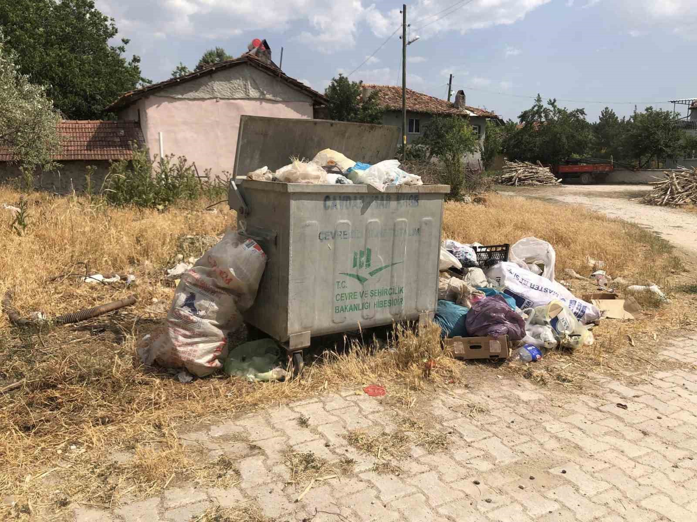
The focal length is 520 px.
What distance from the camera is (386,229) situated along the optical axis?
3.87m

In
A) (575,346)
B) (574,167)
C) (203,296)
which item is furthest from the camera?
(574,167)

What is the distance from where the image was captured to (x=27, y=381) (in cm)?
320

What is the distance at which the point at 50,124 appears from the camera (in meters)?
12.9

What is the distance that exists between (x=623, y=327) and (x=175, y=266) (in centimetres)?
495

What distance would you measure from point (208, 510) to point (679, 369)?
3.87 metres

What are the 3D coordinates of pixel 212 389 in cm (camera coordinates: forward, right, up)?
(344, -91, -86)

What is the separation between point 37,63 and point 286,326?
25.9 metres

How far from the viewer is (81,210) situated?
7164mm

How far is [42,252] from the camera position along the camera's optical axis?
18.9 feet

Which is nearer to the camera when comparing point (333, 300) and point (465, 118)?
point (333, 300)

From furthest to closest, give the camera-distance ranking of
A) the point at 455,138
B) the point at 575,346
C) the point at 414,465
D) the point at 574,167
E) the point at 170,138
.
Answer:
the point at 574,167 → the point at 455,138 → the point at 170,138 → the point at 575,346 → the point at 414,465

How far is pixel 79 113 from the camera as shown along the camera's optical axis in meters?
25.1

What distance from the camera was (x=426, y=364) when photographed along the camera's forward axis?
12.7 ft

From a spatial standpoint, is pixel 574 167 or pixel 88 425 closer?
pixel 88 425

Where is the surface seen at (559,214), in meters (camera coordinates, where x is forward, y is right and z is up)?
(12.29, 5.02, 1.12)

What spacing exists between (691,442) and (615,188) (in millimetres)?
27833

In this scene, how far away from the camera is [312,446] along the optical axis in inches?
113

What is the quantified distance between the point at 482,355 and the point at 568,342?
3.03 ft

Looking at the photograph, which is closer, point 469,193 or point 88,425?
point 88,425

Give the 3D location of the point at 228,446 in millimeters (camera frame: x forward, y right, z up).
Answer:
(2830, -659, -1020)

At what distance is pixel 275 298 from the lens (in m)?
3.63

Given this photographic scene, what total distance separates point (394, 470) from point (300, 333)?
1211mm
